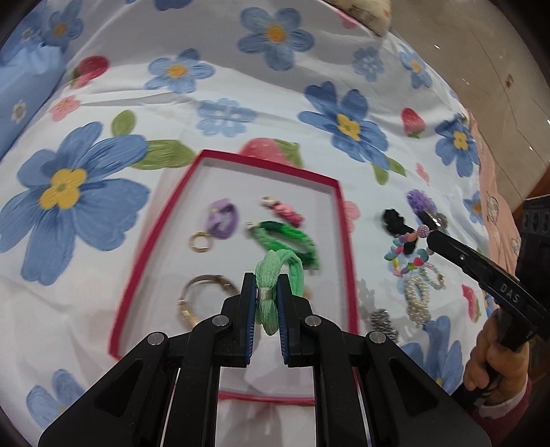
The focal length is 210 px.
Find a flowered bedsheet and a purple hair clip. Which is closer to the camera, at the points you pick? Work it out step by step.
Flowered bedsheet: pixel (283, 81), depth ≈ 41.3 cm
Purple hair clip: pixel (222, 218), depth ≈ 24.7 cm
Comparison: 24.7 < 41.3
Closer: purple hair clip
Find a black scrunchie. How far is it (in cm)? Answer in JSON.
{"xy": [394, 221], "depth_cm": 30.6}
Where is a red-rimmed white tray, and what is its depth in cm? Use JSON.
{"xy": [167, 263], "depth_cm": 20.0}
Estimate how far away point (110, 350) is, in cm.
11.9
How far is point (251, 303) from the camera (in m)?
0.09
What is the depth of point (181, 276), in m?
0.20
